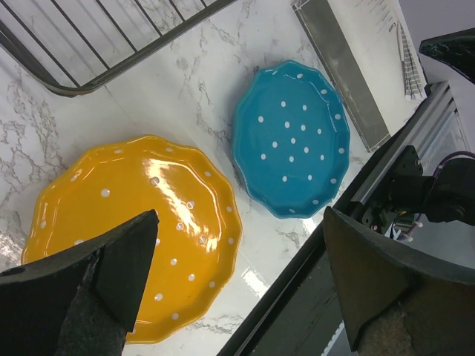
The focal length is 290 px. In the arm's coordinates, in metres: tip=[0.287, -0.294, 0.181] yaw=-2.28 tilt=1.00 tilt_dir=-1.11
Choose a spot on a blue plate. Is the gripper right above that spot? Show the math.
Blue plate: pixel (291, 137)
Spot straight below the gripper: (156, 200)
Error right in the image ≈ 0.174 m
Error up in the image ≈ 0.074 m
Image right, in the arm's axes = (cos(yaw), sin(yaw)) = (cos(-2.28), sin(-2.28)) = (-0.651, -0.759)
Image up, in the arm's axes = (-sin(yaw), cos(yaw)) = (0.759, -0.651)
Move = error right · image right + error up · image up = 0.174 · (-0.651, -0.759) + 0.074 · (0.759, -0.651) = (-0.057, -0.180) m
New position = tip + move = (0.287, -0.294) + (-0.057, -0.180) = (0.230, -0.474) m
Length of the move = √((-0.057)² + (-0.180)²) = 0.189 m
Lined up (within 0.02 m)? 0.189 ≥ 0.02, so no
